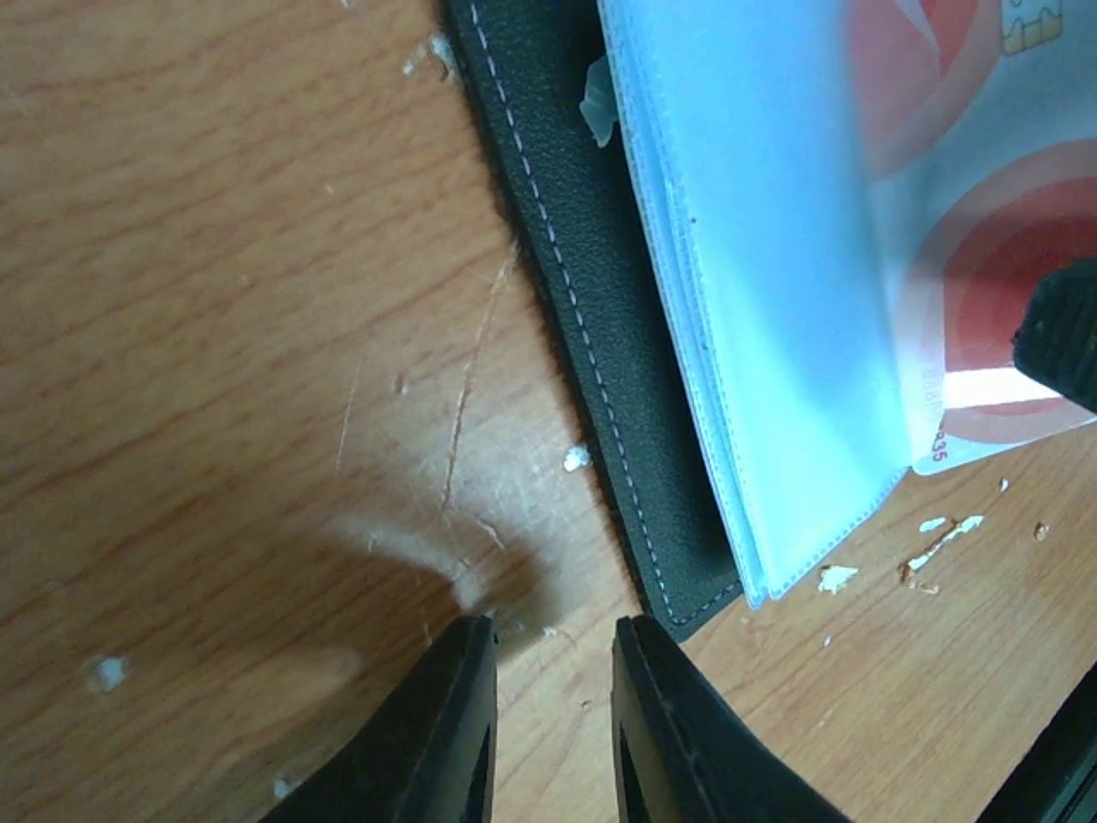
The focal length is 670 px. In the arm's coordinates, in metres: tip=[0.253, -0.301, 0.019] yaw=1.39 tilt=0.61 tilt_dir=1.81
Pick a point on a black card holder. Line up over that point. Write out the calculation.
Black card holder: pixel (527, 52)
Where the gripper would land: (524, 635)
Gap right in the image: about 0.000 m
Gap up in the image: about 0.080 m
Image right, in the arm's axes = (cos(yaw), sin(yaw)) = (cos(1.39), sin(1.39)) = (0.180, 0.984)
Image up, in the arm's axes = (-sin(yaw), cos(yaw)) = (-0.984, 0.180)
Move = gap right * image right + gap up * image up = 0.000 * (0.180, 0.984) + 0.080 * (-0.984, 0.180) = (-0.079, 0.014) m
Goal = tip + move = (0.253, -0.301) + (-0.079, 0.014) = (0.174, -0.287) m
Distance to move = sqrt((-0.079)^2 + 0.014^2) = 0.080 m
Already lined up (within 0.02 m)? 0.080 >= 0.02, so no
